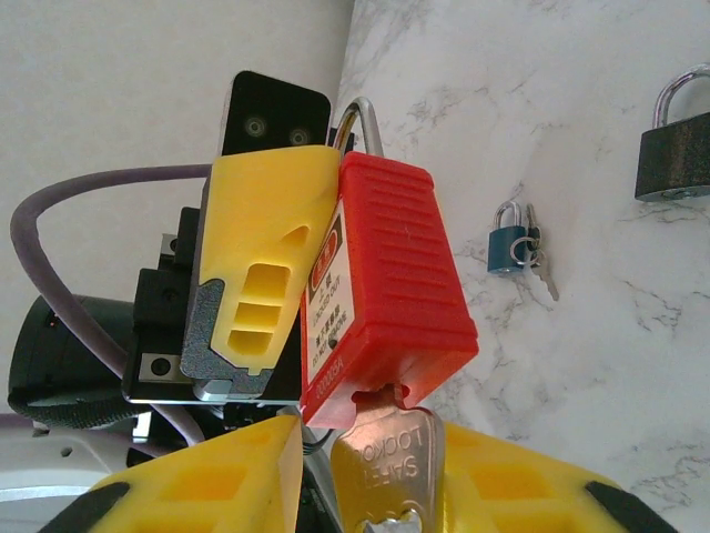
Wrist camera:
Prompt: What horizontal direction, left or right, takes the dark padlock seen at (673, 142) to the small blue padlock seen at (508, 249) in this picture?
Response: left

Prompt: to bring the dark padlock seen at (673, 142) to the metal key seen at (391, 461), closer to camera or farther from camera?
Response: closer

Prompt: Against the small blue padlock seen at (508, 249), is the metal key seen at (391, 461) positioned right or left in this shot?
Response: left

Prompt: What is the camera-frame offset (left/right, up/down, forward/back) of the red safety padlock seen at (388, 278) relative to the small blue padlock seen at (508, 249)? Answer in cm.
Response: 8.1 to the left, 1.3 down, 17.3 back

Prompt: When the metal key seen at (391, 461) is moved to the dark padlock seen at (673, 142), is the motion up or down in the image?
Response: up

